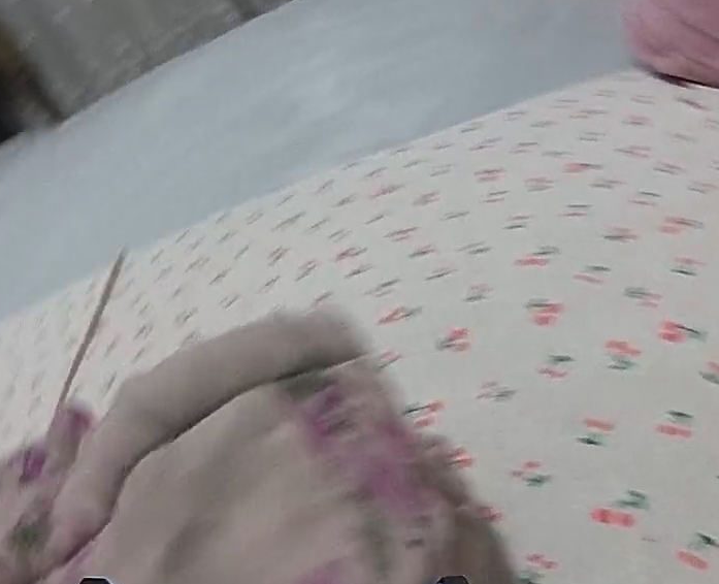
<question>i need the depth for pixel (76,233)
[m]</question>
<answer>0.690</answer>
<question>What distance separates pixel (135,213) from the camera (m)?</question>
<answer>0.646</answer>
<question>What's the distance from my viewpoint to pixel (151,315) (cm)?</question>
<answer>44.7</answer>
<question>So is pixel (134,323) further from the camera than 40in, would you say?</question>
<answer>no</answer>
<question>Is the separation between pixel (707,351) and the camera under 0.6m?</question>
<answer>yes</answer>
